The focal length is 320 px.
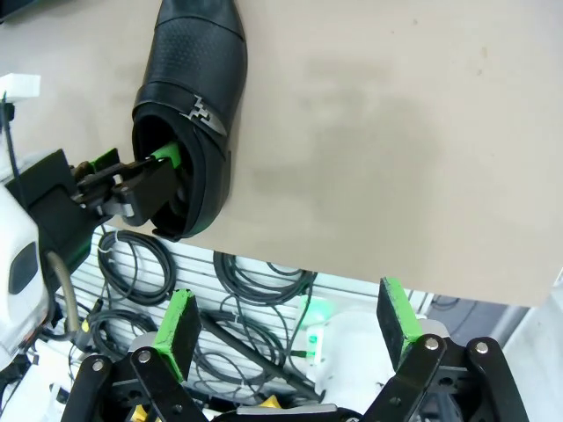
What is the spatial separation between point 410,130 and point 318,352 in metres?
0.40

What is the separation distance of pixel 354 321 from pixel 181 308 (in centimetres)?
47.5

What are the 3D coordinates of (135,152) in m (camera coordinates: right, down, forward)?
(-0.131, -0.060, 0.262)

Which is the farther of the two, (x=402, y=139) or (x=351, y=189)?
(x=351, y=189)

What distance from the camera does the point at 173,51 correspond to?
0.24 meters

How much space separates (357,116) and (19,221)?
29.0 centimetres

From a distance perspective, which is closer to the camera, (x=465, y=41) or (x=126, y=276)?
(x=465, y=41)

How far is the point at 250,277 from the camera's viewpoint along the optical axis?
0.57 m

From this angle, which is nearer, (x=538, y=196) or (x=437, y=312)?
(x=538, y=196)

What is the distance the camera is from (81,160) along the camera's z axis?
36.8 cm

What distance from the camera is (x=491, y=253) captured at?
0.33 meters

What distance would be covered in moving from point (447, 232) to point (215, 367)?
60.4cm

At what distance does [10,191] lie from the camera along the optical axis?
0.470ft

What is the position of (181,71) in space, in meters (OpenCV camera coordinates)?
(-0.086, -0.127, 0.243)

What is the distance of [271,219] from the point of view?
0.36 meters

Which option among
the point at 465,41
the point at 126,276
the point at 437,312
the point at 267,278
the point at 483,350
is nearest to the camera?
the point at 483,350

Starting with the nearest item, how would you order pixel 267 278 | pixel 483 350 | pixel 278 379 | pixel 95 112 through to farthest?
1. pixel 483 350
2. pixel 95 112
3. pixel 267 278
4. pixel 278 379

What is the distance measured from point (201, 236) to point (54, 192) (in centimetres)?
21.7

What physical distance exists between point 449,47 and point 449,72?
27 millimetres

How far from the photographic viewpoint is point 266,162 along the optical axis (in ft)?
1.09

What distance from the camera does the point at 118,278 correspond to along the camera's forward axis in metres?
0.62

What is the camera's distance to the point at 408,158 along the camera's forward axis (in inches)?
11.99

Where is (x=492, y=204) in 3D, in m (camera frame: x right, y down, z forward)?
(0.236, -0.017, 0.305)
